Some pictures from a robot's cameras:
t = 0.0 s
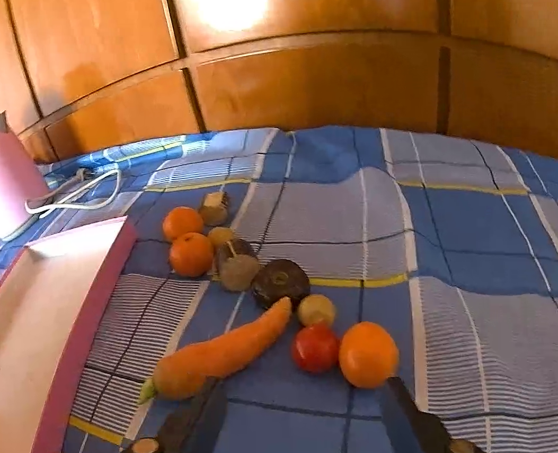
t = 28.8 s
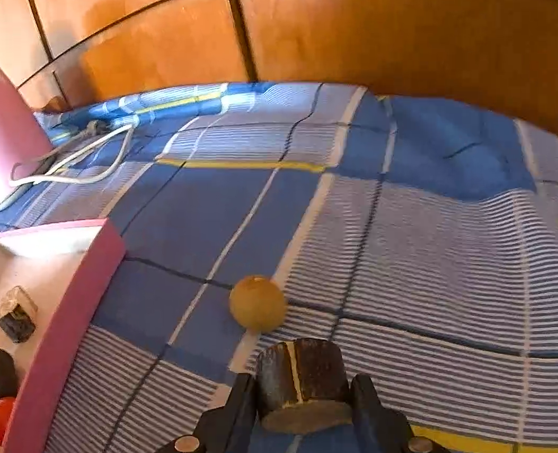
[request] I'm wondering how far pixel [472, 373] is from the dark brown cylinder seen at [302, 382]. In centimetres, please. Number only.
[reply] 7.9
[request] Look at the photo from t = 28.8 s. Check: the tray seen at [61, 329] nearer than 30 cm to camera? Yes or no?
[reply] yes
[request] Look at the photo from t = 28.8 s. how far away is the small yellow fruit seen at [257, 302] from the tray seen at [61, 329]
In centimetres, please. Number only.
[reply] 11.2
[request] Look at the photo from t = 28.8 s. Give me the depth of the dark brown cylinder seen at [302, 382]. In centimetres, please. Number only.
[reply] 9.7
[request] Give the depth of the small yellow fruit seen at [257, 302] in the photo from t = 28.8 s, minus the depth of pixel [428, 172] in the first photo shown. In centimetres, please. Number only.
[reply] -21.4
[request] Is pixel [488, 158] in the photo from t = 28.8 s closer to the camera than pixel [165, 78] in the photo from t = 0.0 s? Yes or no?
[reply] yes
